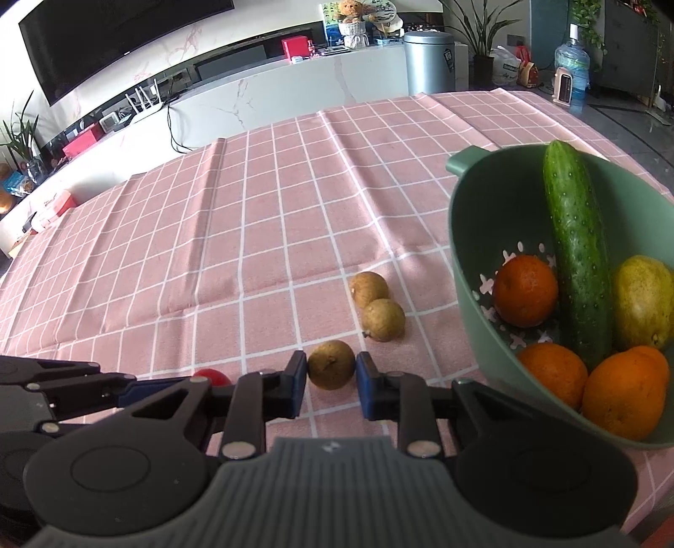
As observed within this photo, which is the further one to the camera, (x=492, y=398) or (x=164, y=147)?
(x=164, y=147)

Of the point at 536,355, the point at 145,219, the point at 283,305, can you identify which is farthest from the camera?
the point at 145,219

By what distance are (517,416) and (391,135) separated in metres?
0.36

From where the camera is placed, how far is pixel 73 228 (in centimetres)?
39.9

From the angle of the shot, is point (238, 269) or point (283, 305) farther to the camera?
point (238, 269)

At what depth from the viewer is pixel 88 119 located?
50.59 inches

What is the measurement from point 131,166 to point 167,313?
5.381ft

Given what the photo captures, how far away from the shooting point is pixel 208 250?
27.6 cm

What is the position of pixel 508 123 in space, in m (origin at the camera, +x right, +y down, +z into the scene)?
(0.250, -0.227, 0.355)

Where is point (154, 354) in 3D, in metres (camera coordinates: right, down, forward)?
(-0.135, 0.054, 0.211)

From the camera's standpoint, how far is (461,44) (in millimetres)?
1277

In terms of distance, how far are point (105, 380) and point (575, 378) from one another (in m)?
0.23

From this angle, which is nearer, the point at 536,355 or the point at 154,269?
the point at 536,355

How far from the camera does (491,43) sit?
1275mm

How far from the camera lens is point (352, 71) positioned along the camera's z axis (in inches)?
52.30

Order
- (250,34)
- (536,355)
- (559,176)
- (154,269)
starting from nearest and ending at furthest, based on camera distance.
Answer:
1. (536,355)
2. (559,176)
3. (154,269)
4. (250,34)

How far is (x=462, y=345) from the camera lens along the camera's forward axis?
17.8 centimetres

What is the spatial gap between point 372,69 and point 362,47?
0.16 metres

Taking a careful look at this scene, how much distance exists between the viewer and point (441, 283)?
20.9 cm

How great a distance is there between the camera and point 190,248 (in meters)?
0.28

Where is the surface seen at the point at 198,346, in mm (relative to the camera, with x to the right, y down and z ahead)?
(-95, 45, 210)

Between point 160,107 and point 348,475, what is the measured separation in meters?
1.77

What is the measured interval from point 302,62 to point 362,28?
0.40 m
